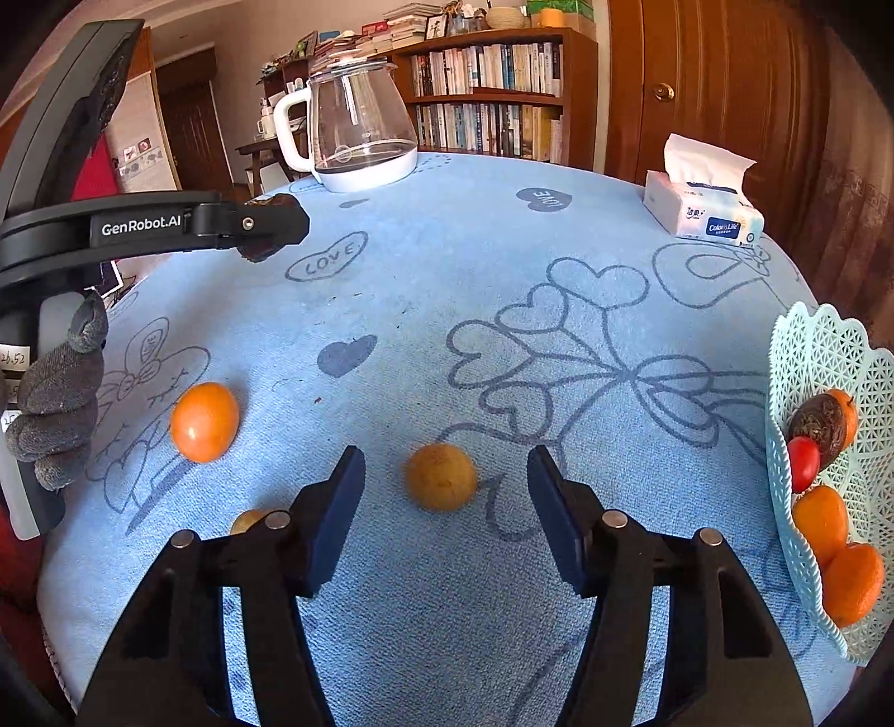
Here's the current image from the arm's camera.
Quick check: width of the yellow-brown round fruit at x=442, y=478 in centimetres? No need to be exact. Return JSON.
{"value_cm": 3}

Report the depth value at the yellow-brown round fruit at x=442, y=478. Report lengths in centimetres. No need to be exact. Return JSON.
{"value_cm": 12}

